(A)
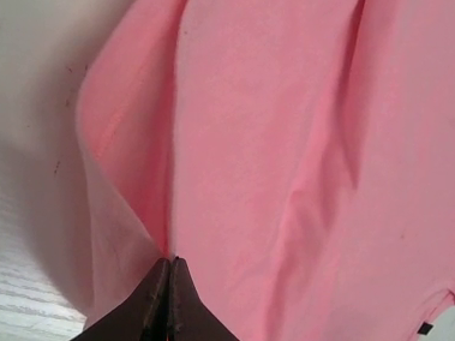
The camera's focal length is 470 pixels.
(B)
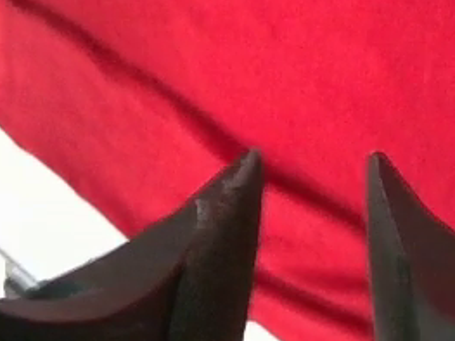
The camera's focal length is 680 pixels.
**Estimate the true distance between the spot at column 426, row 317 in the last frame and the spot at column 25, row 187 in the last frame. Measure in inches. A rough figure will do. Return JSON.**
{"value_in": 22}

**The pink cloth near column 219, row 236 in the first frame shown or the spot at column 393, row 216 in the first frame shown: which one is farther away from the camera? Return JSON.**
{"value": "spot at column 393, row 216 in the first frame shown"}

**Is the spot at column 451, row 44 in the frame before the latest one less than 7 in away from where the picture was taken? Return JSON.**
{"value": false}

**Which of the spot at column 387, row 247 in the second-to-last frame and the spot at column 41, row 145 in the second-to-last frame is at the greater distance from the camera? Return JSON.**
{"value": "spot at column 387, row 247 in the second-to-last frame"}

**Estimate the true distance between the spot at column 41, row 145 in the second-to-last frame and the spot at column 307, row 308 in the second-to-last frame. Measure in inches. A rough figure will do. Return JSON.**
{"value_in": 10}

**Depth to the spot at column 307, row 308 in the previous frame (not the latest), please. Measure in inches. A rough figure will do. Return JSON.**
{"value_in": 15}

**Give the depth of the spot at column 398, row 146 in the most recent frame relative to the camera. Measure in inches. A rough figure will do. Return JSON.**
{"value_in": 11}

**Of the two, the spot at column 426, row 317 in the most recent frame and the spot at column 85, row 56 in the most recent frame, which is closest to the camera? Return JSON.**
{"value": "spot at column 426, row 317 in the most recent frame"}

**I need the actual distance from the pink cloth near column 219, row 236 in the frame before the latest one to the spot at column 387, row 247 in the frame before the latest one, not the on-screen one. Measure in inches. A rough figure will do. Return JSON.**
{"value_in": 9}

